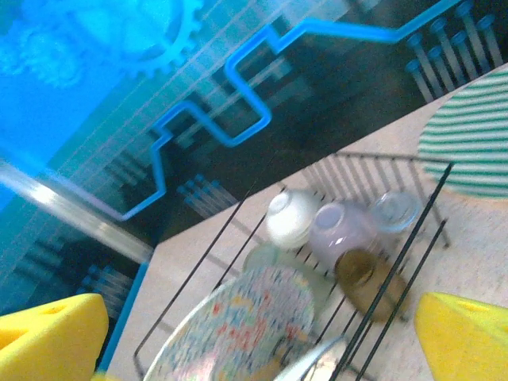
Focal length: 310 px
Seen from the wrist camera, the squiggle-patterned plate at (226,339) sits off the gripper axis vertically, at one hundred ninety-eight millimetres down.
Relative to the camera, the squiggle-patterned plate at (226,339) sits at a depth of three hundred thirteen millimetres.
